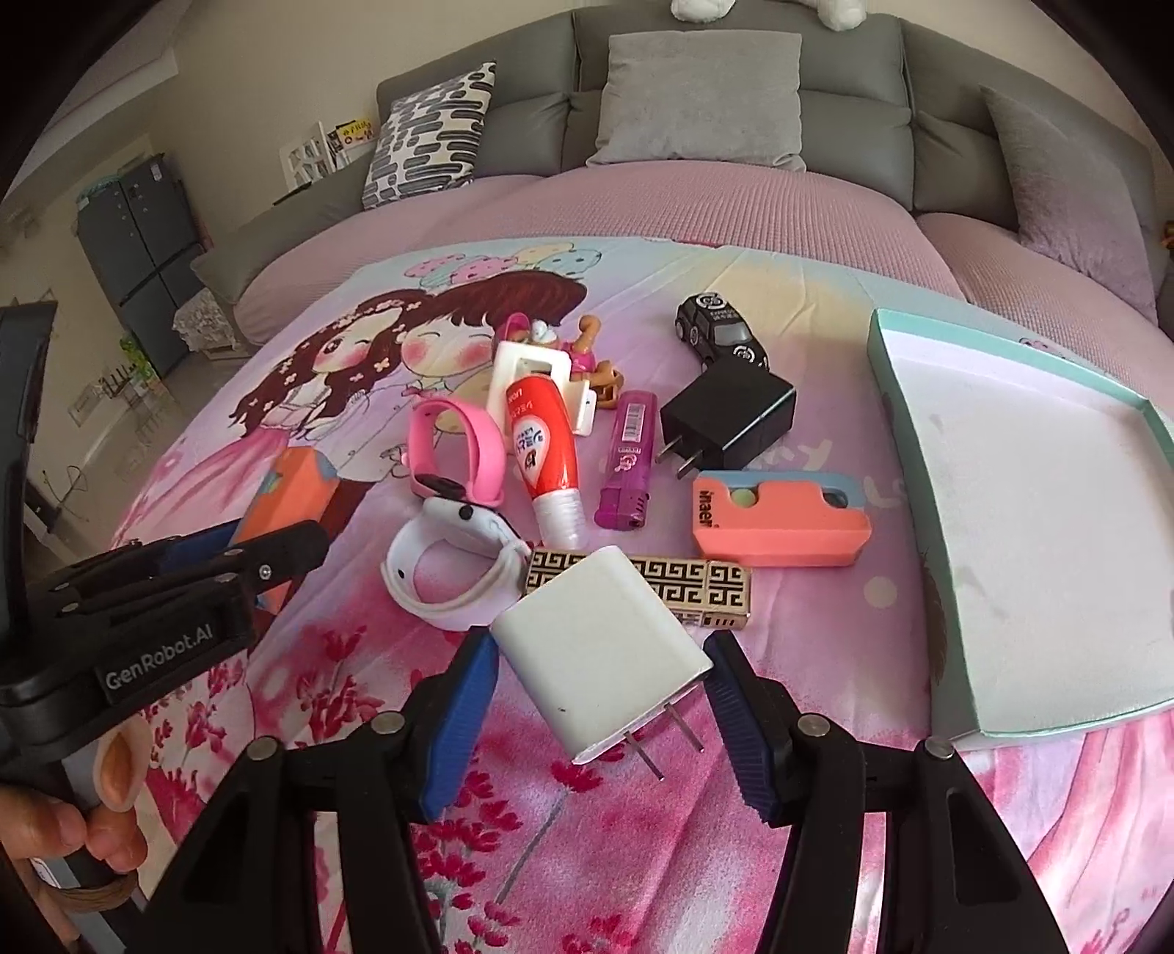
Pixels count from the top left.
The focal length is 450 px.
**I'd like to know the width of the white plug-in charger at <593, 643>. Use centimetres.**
3.9 cm

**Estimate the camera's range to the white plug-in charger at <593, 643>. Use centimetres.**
10.3 cm

